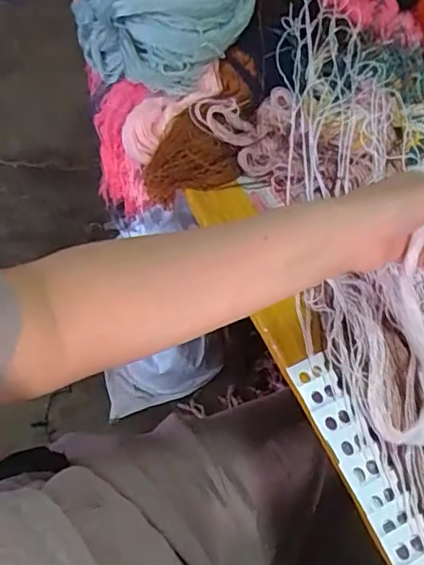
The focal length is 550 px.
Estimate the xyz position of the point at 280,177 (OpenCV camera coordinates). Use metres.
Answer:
(0.082, -0.124, 0.652)

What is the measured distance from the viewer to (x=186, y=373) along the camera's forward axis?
3.605ft

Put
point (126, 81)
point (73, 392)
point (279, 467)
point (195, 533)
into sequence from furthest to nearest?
1. point (73, 392)
2. point (126, 81)
3. point (279, 467)
4. point (195, 533)

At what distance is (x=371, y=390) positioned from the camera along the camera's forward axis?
464mm

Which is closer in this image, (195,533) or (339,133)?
(195,533)

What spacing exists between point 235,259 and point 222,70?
36.2 cm

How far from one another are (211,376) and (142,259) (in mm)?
809

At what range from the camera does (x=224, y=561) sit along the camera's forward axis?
53.4 centimetres

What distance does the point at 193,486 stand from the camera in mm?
538

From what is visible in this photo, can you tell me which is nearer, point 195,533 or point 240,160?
point 195,533

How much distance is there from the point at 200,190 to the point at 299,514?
1.300 ft

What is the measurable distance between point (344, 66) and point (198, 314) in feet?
1.400

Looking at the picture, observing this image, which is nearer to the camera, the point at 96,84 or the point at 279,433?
the point at 279,433

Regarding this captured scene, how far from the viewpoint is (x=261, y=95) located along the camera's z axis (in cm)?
65.9

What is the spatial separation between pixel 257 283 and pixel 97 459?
27.0cm

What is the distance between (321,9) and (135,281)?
464mm

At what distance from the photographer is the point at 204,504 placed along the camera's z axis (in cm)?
53.8

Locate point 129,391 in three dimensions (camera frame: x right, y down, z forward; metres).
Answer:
(-0.171, 0.231, 1.170)

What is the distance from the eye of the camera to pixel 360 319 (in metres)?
0.509

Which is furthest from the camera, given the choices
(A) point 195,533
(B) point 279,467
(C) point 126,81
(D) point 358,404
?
(C) point 126,81

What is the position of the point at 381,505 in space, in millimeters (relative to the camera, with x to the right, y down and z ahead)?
(134, 176, 422)

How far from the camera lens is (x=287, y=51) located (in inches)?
25.59

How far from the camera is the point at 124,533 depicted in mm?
446
